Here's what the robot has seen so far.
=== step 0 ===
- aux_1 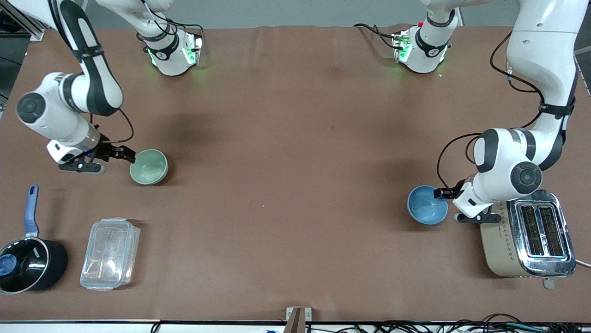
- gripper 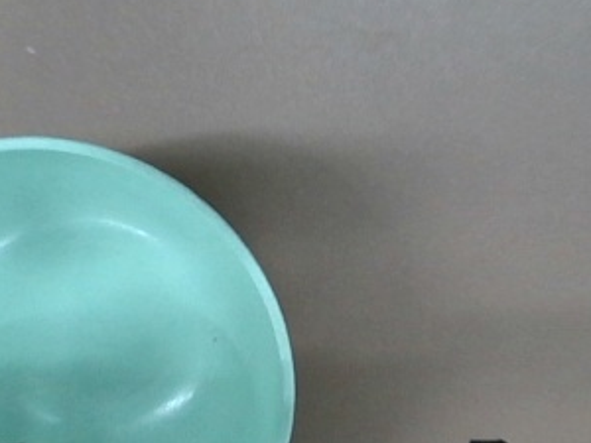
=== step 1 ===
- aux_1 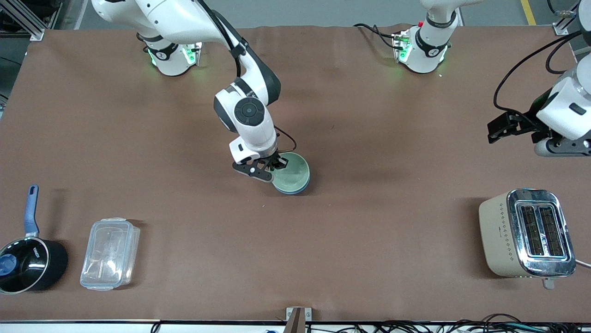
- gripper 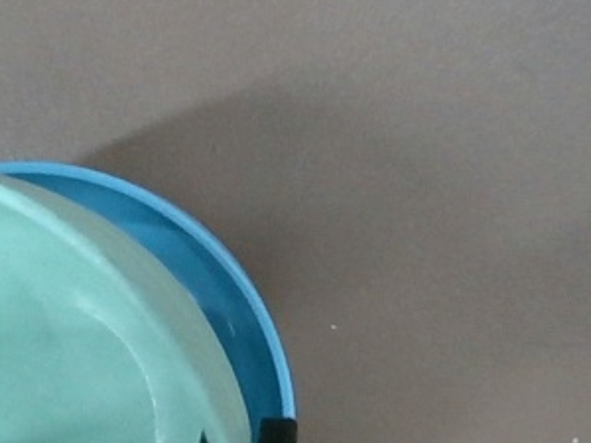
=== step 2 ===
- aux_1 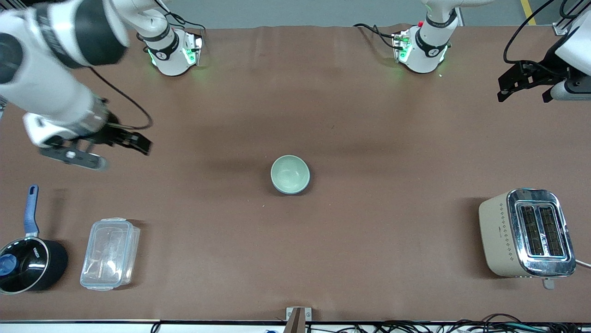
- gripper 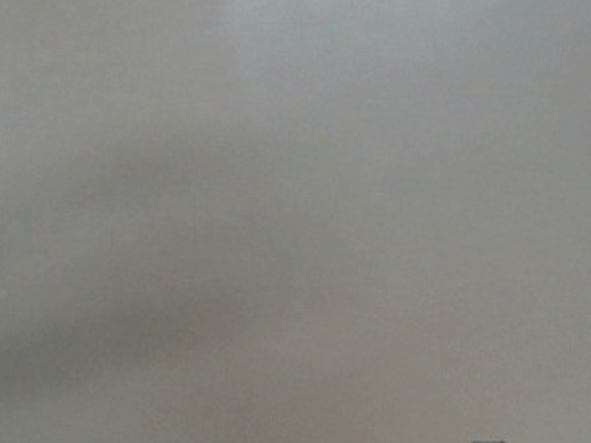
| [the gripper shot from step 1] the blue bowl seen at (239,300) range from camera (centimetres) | 20.9 |
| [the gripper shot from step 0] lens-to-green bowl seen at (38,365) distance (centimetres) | 25.1 |
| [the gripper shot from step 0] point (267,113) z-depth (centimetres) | 24.1 |
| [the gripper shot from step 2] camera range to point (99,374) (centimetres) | 54.6 |
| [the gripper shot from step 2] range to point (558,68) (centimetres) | 51.6 |
